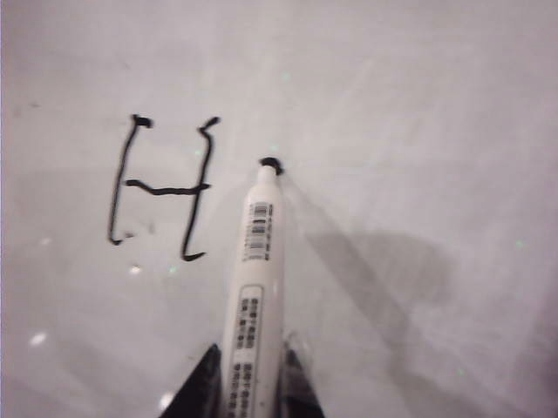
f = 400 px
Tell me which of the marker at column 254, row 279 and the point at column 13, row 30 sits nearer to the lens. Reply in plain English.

Out of the marker at column 254, row 279 and the point at column 13, row 30, closest to the camera is the marker at column 254, row 279.

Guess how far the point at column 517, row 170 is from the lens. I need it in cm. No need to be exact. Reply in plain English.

The point at column 517, row 170 lies at roughly 13 cm from the camera.

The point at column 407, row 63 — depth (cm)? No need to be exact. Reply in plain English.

From the lens, the point at column 407, row 63 is about 13 cm away.

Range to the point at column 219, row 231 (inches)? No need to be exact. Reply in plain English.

In this image, the depth of the point at column 219, row 231 is roughly 7 in.

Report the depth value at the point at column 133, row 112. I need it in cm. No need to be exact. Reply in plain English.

The point at column 133, row 112 sits 17 cm from the camera.

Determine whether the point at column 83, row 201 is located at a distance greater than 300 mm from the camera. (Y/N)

N

